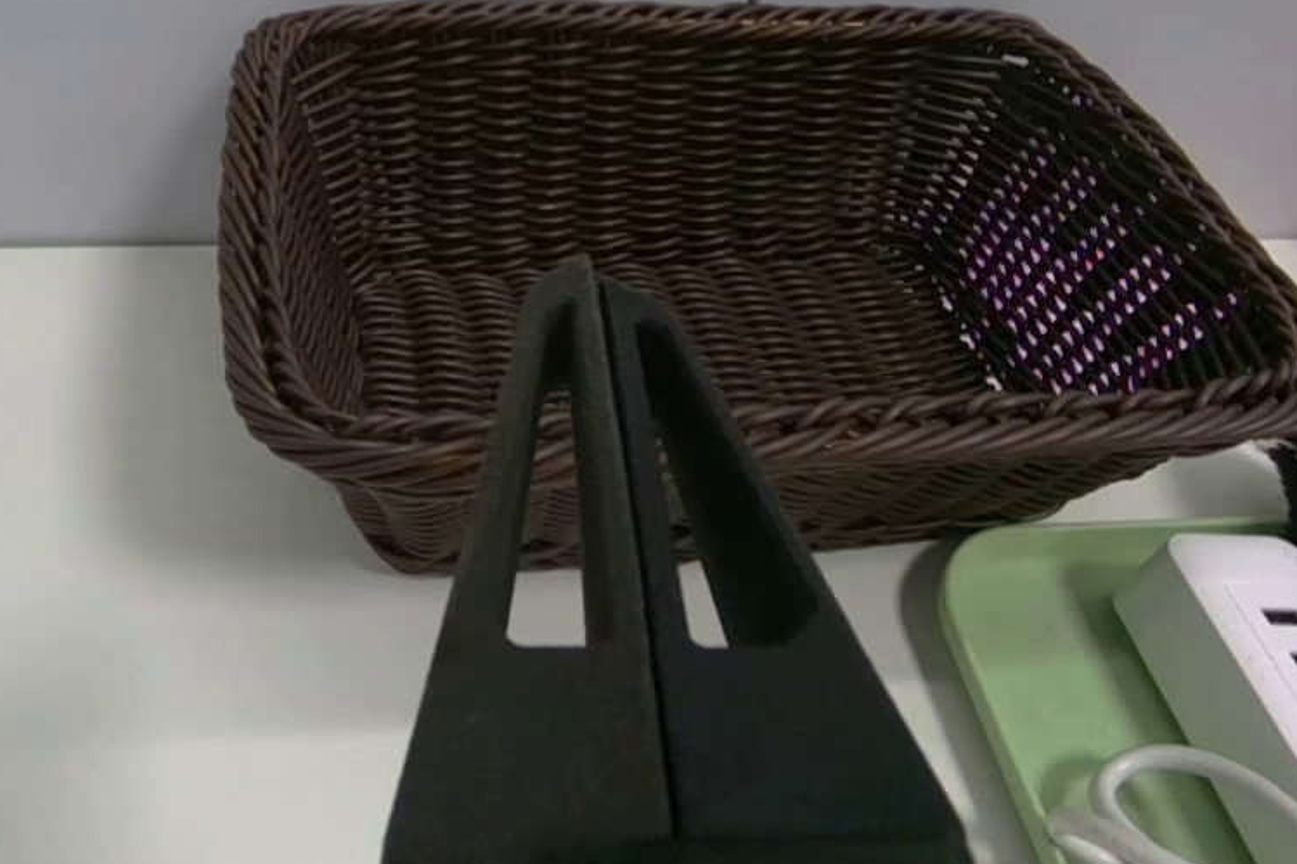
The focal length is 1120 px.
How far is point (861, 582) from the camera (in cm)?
35.4
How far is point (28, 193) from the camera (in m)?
0.43
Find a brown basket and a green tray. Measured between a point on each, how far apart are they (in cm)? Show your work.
Brown basket: pixel (982, 302), depth ≈ 41.8 cm
Green tray: pixel (1067, 700), depth ≈ 32.4 cm
Offset in the image plane ≈ 12.1 cm
Depth offset = 41.8 - 32.4 = 9.4 cm
Distance = √(offset in the image plane² + depth offset²) = √(12.1² + 9.4²) = 15.3 cm
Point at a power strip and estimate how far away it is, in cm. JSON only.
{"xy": [1284, 695], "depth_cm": 29.2}
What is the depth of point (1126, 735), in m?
0.32
